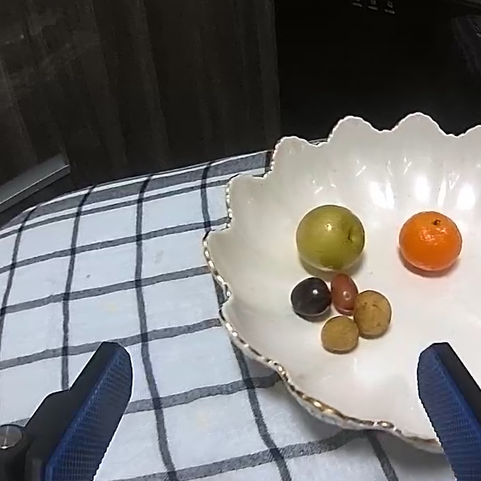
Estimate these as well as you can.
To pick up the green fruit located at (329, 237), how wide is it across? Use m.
roughly 0.048 metres

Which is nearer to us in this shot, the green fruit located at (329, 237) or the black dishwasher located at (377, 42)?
The nearer one is the green fruit.

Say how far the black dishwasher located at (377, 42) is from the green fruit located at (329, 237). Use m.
About 0.415 metres apart.

